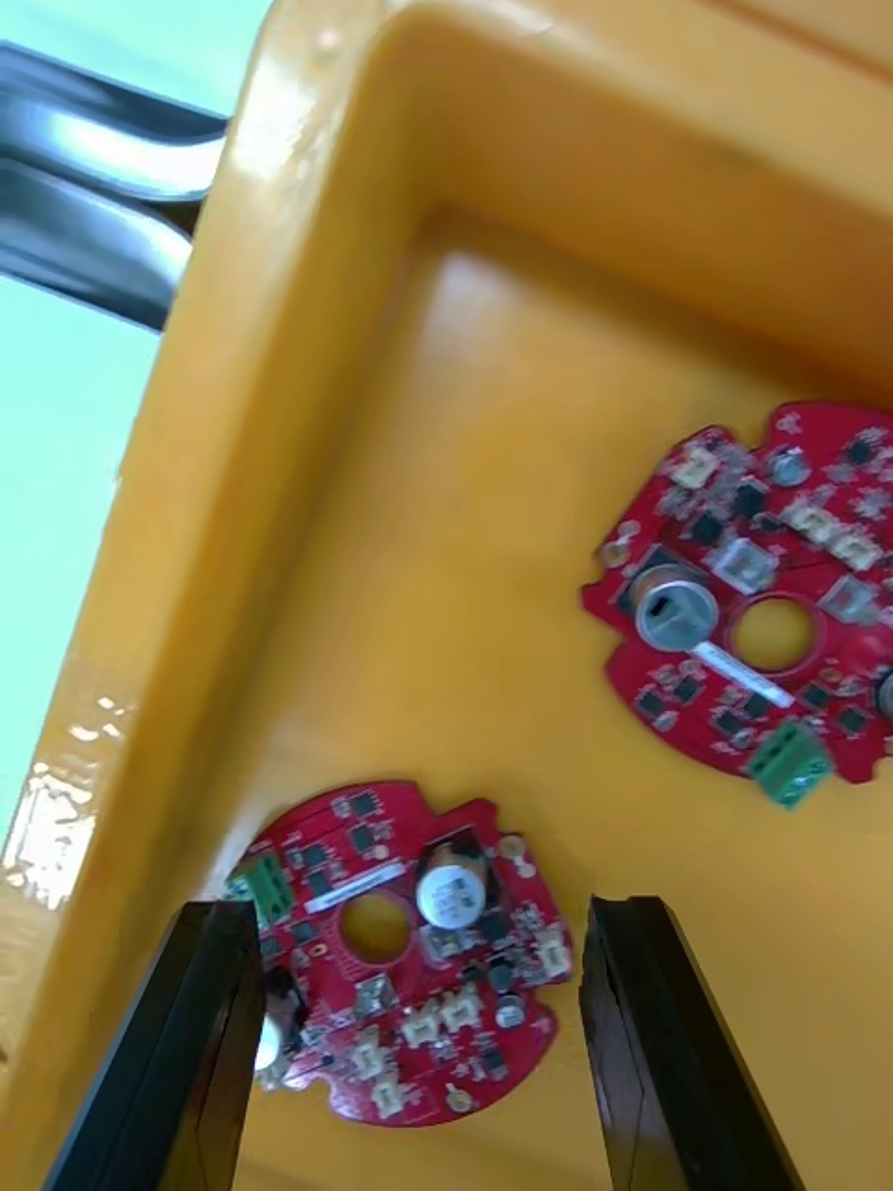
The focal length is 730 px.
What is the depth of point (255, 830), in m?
0.195
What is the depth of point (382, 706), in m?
0.187
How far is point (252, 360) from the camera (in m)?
0.112
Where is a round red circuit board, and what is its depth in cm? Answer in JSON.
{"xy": [399, 961], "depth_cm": 18.8}
